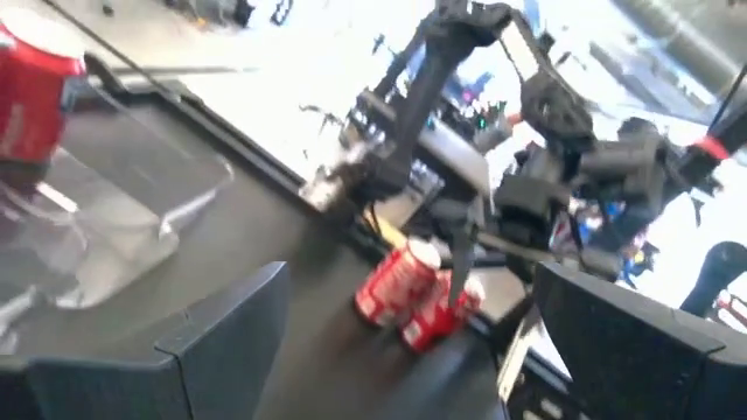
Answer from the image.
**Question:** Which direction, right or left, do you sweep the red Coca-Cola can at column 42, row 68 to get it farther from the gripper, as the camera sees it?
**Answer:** Left.

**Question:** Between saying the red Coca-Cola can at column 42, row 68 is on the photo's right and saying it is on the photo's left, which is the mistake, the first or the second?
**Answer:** The first.

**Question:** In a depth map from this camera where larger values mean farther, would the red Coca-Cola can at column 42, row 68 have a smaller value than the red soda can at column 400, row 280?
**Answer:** Yes.

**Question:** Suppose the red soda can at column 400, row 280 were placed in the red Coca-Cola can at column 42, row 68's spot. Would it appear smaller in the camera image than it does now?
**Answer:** No.

